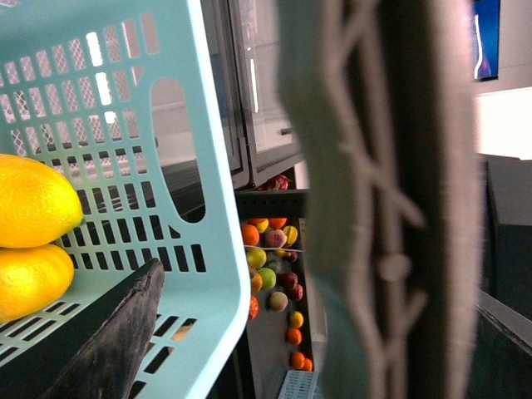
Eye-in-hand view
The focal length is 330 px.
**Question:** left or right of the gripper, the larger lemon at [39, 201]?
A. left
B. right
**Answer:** A

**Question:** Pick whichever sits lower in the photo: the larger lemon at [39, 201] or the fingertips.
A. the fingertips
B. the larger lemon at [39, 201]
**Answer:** A

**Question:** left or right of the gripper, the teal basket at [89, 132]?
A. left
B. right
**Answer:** A

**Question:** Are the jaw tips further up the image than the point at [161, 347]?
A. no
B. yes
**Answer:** B

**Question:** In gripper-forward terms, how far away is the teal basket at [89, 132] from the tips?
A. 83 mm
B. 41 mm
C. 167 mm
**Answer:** C

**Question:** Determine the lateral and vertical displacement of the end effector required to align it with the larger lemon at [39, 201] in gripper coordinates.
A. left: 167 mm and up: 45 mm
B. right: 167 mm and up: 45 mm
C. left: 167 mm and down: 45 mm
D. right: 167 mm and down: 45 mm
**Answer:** C

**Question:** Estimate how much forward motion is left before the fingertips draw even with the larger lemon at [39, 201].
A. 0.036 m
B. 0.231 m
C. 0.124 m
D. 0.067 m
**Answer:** C

